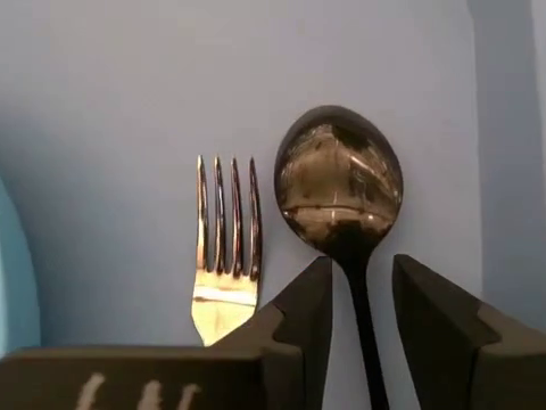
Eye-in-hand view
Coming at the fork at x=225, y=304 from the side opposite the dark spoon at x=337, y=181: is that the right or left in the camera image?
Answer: left
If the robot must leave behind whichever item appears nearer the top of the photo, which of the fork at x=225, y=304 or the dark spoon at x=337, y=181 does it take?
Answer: the fork
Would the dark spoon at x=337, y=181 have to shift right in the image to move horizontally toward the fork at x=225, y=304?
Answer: no
